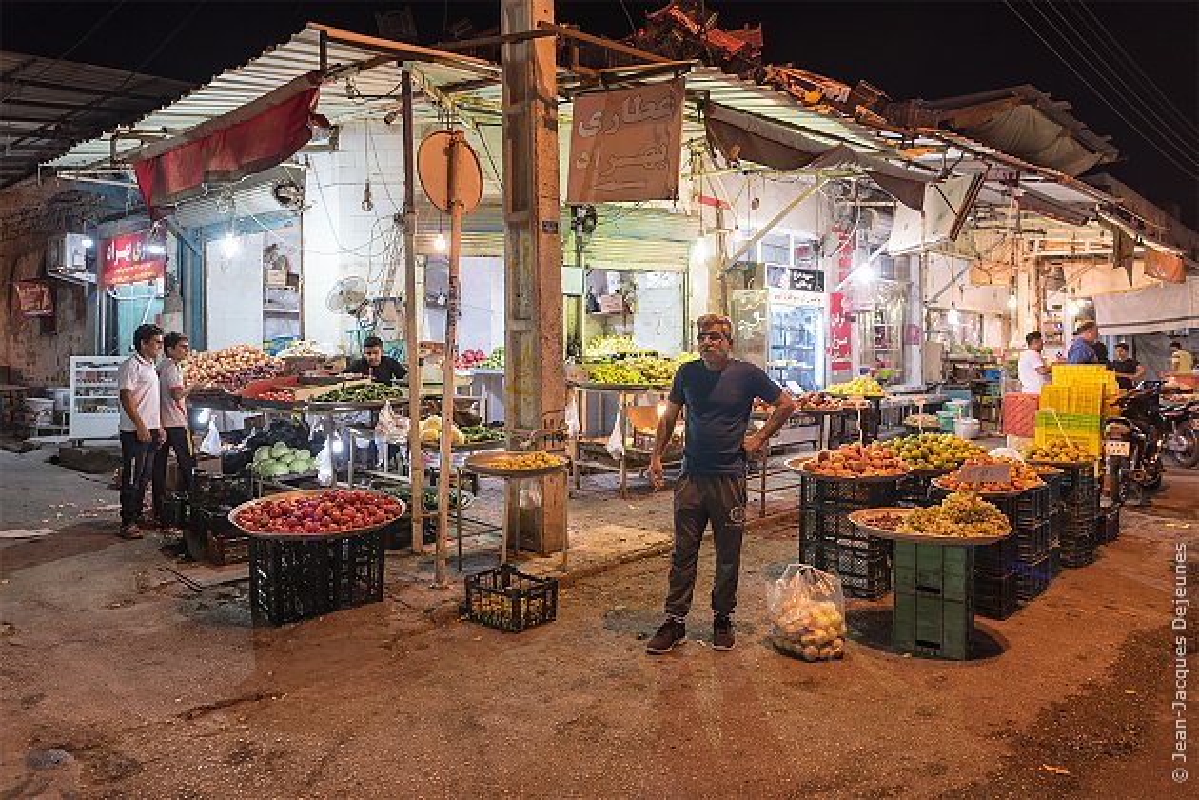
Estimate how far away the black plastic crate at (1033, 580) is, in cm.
700.8
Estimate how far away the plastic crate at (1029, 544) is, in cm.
689.5
